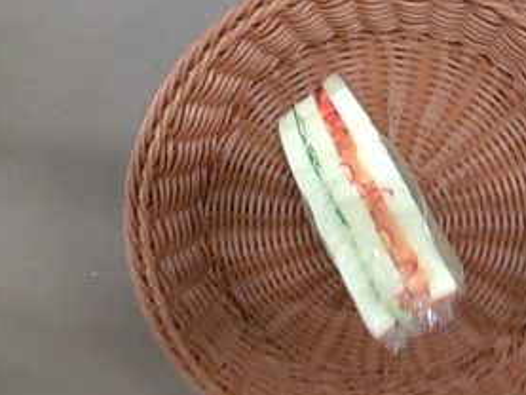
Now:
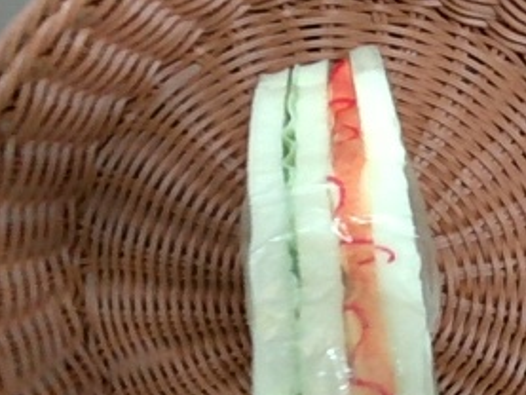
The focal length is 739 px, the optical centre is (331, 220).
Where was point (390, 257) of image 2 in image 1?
[390, 193]
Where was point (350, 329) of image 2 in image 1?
[384, 239]
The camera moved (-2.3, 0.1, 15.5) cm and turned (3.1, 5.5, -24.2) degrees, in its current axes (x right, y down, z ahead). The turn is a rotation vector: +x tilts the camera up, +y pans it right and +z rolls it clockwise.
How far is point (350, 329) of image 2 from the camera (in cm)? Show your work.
Same point in image 1: (384, 239)
Lens distortion: small
Corrected for the turn = (384, 239) rotated by (-3.1, -5.5, 24.2) degrees = (294, 283)
Disparity in x = 294 − 350 = -56 px
Pixels from centre = 294 − 331 = -37 px
Depth = (focal length × move right − pixels from centre × move ahead) / disparity = (739 × (-2.3) − (-37) × 15.5) / (-56) = (-1699.7 − (-573.5)) / (-56) = -1126.2 / (-56) = 20.1 cm
